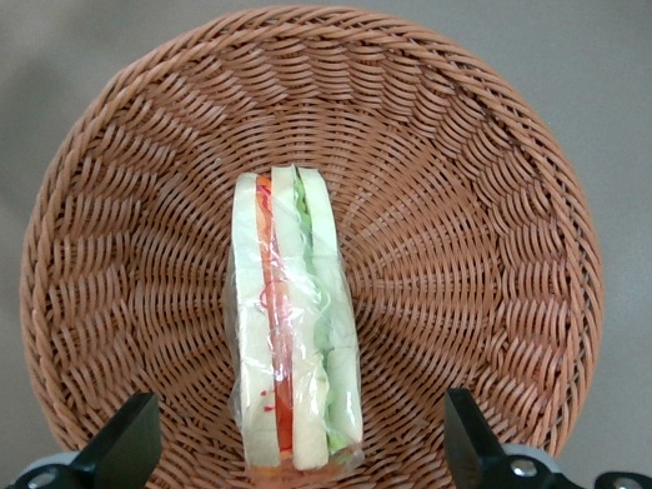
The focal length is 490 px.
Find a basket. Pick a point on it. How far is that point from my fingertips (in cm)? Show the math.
Where the fingertips would meet: at (298, 375), depth ≈ 16.3 cm
Basket: at (469, 243), depth ≈ 28.1 cm
Forward = object depth - fingertip depth = 28.1 - 16.3 = 11.8 cm
Right of the fingertips ≈ 9.0 cm
Down from the fingertips ≈ -3.9 cm
Total distance = √(forward² + right² + down²) = √(11.8² + 9.0² + (-3.9)²) = 15.3 cm
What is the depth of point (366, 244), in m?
0.285
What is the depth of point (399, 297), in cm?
28.3
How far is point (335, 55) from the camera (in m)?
0.253
